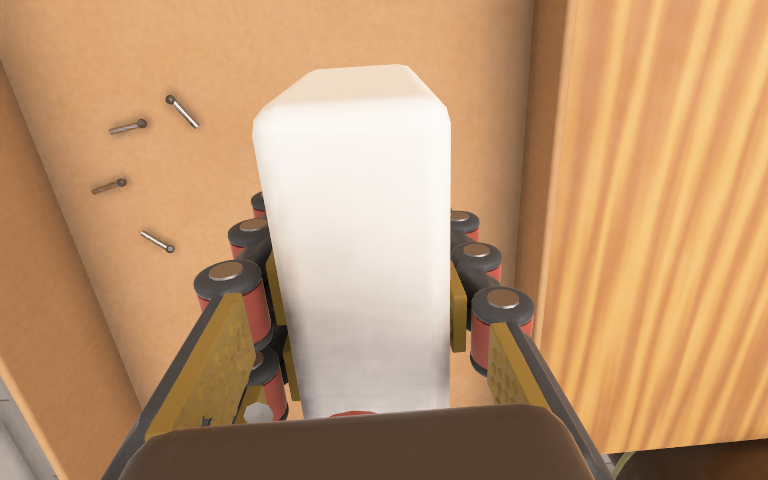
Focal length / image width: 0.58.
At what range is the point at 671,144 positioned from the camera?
15.34 inches

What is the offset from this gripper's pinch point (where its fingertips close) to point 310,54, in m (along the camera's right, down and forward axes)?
(-0.049, -0.137, 0.168)

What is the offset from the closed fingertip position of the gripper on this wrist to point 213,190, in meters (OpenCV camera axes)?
(-0.136, -0.040, 0.208)

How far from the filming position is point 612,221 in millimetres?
419

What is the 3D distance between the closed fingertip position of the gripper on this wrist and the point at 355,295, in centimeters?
7.4

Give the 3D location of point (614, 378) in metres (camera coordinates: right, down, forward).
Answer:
(0.255, 0.154, 0.504)

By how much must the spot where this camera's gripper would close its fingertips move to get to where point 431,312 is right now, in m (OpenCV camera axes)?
(0.015, 0.016, -0.070)

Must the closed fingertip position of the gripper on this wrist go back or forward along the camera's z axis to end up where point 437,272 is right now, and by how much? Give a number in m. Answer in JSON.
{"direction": "back", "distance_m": 0.074}

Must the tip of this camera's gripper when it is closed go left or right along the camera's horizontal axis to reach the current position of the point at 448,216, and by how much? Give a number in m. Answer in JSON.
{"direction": "right", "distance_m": 0.018}

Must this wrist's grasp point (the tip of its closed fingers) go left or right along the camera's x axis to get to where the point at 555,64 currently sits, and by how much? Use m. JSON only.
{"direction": "right", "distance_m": 0.119}

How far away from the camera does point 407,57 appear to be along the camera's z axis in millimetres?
341

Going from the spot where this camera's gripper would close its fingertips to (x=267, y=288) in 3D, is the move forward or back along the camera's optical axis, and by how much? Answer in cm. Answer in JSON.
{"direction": "back", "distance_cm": 5.0}

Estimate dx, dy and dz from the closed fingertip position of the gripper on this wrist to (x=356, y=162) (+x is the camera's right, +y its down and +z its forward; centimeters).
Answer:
(0.0, -1.4, -8.5)

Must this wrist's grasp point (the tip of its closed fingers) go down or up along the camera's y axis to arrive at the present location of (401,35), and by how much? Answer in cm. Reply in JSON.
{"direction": "up", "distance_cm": 15.0}

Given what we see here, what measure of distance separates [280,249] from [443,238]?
1.30 inches

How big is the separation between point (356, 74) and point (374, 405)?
0.281 feet

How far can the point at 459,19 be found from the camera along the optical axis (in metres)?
0.33

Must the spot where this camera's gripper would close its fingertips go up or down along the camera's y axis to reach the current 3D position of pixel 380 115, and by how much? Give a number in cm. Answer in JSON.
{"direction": "up", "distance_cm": 2.1}

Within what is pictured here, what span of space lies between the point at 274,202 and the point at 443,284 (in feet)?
0.13

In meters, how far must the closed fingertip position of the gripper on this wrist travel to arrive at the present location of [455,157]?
0.23
